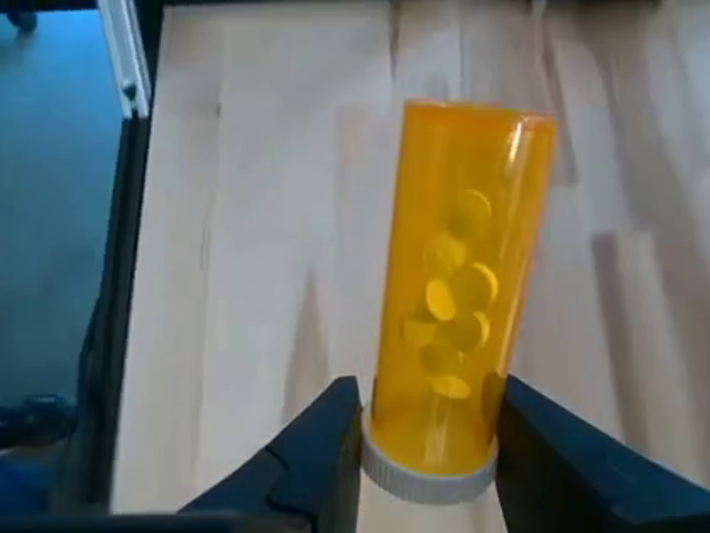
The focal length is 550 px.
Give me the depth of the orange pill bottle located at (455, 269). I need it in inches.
3.2
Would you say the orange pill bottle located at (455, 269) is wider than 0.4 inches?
yes
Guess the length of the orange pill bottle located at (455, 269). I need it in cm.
6.2
